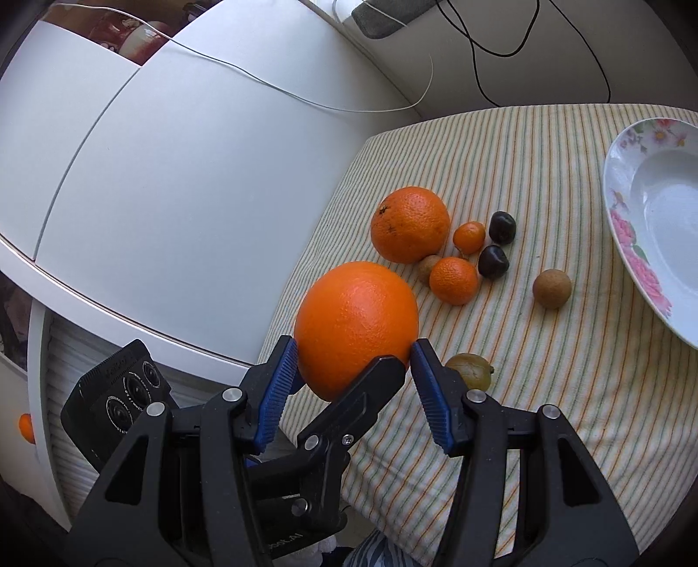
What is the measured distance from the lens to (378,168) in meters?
0.36

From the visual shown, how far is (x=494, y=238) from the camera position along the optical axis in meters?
0.18

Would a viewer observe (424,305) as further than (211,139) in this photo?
No

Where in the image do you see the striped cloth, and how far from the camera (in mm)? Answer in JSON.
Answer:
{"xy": [545, 371], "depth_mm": 126}

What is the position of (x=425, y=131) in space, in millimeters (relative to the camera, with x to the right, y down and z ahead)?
(102, -197, 320)

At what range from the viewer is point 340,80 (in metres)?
0.40

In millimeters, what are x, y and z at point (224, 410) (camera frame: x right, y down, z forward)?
(-39, 41, 68)

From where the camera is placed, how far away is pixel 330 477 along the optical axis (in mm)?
73

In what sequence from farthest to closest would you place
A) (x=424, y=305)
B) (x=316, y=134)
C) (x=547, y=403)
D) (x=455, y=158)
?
(x=316, y=134) > (x=455, y=158) > (x=424, y=305) > (x=547, y=403)

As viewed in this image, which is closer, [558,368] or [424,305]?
[558,368]

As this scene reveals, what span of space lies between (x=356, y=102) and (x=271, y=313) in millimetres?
405

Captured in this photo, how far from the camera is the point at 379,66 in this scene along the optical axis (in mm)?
427

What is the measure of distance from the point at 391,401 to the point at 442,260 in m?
0.12

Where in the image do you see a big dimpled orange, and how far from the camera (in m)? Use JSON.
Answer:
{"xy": [356, 325], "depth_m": 0.113}

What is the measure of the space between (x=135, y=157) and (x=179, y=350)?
0.27 metres

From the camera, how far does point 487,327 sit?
16.9cm

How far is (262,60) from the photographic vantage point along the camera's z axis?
0.31 meters

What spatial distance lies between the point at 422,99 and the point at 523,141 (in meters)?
0.36

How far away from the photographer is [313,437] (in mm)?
86

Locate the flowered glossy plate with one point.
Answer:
[655, 210]
